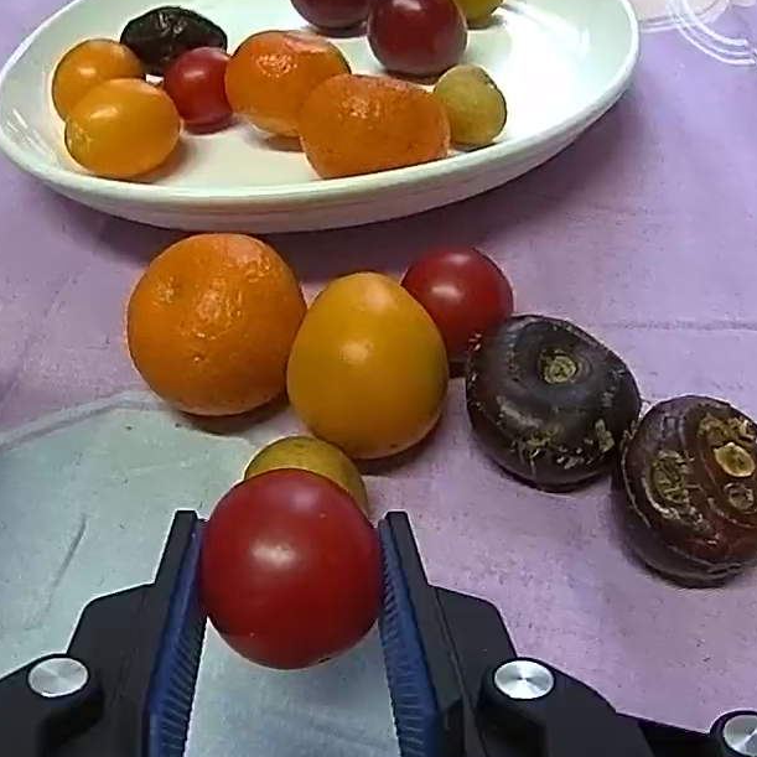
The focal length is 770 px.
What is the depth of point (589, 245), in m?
0.218
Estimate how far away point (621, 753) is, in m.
0.062
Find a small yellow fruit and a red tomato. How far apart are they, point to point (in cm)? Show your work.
Small yellow fruit: at (477, 110), depth: about 23.1 cm
Red tomato: at (291, 569), depth: about 10.4 cm
Difference in the image plane: about 12.1 cm
Depth difference = 23.1 - 10.4 = 12.7 cm
Distance = sqrt(difference in the image plane^2 + depth difference^2) = sqrt(12.1^2 + 12.7^2) = 17.5 cm
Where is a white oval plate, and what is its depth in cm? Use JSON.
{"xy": [560, 48], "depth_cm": 28.2}
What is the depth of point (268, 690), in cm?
14.7
